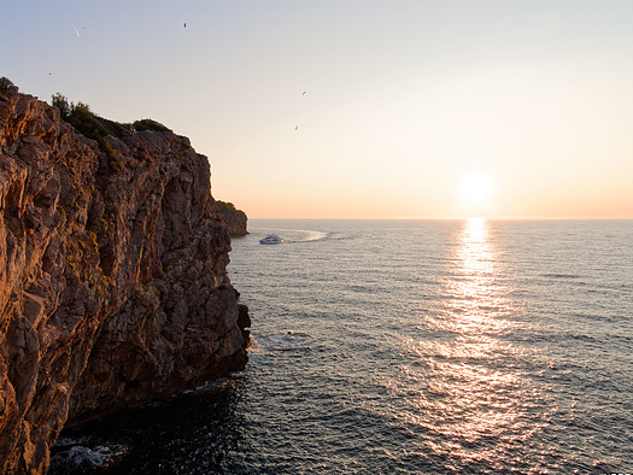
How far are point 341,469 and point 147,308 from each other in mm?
22900

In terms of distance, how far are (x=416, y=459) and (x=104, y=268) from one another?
3022cm

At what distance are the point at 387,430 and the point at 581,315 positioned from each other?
49575mm

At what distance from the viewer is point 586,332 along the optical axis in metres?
60.4

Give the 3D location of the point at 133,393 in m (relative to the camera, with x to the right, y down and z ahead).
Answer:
(-18.02, 15.30, 39.11)

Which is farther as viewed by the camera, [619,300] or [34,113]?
[619,300]

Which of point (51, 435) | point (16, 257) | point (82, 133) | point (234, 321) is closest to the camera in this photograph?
point (16, 257)

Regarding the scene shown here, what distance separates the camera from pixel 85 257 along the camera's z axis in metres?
31.8

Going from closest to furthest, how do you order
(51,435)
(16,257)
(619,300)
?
(16,257)
(51,435)
(619,300)

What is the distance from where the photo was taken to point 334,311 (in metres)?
71.7

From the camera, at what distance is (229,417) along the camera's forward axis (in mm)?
38080

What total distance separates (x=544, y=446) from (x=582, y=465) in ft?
9.13

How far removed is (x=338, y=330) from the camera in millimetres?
61635

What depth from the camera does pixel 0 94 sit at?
74.6ft

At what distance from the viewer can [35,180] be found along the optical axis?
82.1 ft

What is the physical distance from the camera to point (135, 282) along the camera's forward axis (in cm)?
3931

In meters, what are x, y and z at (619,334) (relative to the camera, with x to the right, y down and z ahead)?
(42.20, 13.55, 58.75)

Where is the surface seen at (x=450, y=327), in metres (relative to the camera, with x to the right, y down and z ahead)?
(20.52, 13.84, 63.60)

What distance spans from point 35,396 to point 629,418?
49288 millimetres

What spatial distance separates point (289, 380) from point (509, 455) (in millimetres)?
22394

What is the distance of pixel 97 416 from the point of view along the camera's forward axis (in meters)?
36.9

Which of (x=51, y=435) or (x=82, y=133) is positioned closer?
(x=51, y=435)
